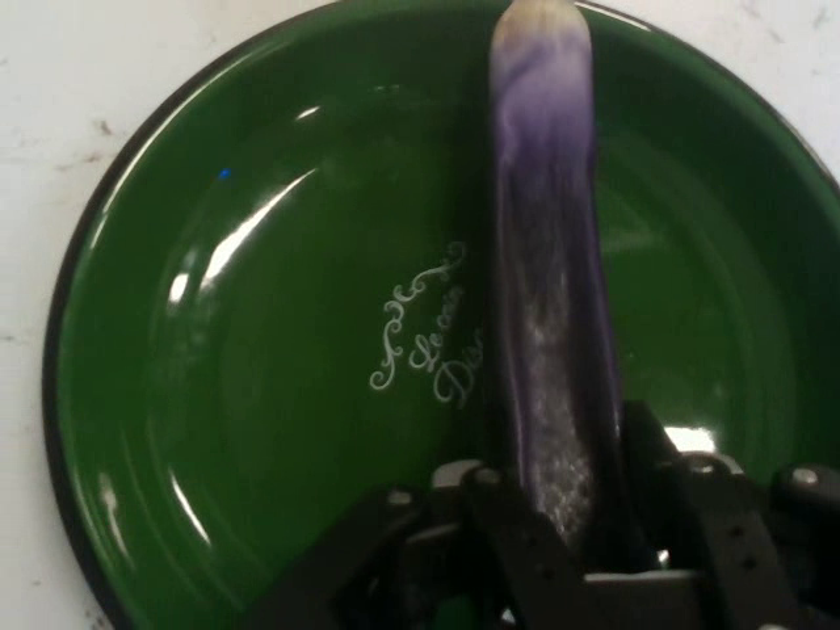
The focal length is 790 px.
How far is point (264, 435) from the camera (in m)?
0.226
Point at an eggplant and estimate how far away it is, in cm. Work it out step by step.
Position in the image: (544, 315)
Opposite edges: (495, 277), (599, 269)
Size in the image = sqrt((599 - 495)**2 + (277 - 269)**2) = 104 px
Real size ~ 2.5 cm
Depth = focal length * real size / size in the image = 790 * 2.5 / 104 = 19.0 cm
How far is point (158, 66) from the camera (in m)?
0.269
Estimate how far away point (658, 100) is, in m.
0.248
